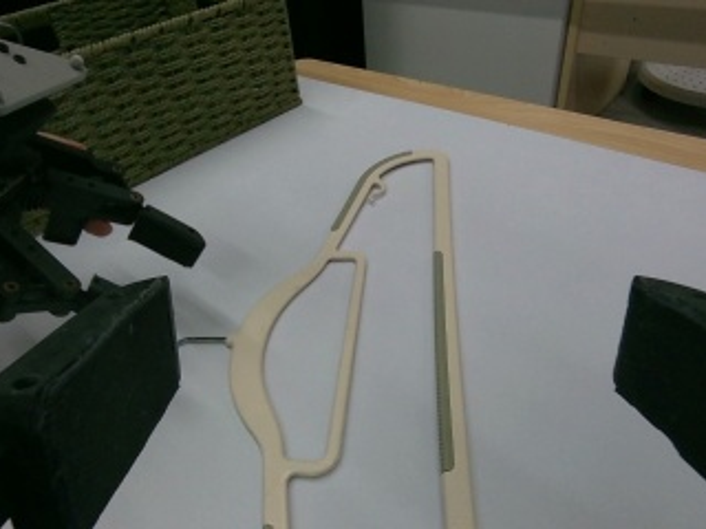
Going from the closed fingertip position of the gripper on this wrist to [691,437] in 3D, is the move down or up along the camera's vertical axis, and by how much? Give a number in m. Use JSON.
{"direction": "down", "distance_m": 0.022}

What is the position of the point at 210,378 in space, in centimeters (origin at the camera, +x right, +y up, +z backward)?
(-7.8, -6.2, -26.2)

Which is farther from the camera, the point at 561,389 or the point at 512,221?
the point at 512,221

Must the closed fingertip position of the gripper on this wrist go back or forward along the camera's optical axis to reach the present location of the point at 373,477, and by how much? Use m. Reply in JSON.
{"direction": "forward", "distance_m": 0.098}

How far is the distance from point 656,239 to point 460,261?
124mm

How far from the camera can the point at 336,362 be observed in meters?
0.260

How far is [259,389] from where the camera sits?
0.824 feet

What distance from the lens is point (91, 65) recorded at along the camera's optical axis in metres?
0.375

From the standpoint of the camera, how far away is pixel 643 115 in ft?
5.420

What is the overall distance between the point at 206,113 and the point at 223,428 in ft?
1.067

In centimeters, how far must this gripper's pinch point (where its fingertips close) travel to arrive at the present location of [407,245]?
21.8

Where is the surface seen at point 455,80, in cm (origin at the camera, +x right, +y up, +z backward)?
(34.5, 62.1, -161.2)

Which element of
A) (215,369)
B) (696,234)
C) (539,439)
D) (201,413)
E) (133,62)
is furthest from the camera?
(133,62)

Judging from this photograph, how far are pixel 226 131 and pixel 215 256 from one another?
0.188m

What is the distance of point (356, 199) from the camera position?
373 mm

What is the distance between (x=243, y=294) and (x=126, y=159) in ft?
0.670

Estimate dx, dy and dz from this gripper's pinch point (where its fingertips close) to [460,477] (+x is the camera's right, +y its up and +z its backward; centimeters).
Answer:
(3.7, -8.4, -9.1)

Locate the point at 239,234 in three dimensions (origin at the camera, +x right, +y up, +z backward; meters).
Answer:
(-0.086, 0.022, -0.361)

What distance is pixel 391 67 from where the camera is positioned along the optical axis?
1748 millimetres

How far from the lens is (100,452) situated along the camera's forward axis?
0.066m

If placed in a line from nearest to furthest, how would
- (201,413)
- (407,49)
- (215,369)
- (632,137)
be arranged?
(201,413), (215,369), (632,137), (407,49)

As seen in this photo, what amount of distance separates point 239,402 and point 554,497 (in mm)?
152

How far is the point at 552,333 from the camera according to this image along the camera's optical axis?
10.14 inches

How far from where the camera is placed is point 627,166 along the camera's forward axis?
1.206 feet

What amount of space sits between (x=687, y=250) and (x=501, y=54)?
1.352 meters

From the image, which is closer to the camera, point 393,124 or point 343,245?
point 343,245

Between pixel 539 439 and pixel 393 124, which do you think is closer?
pixel 539 439
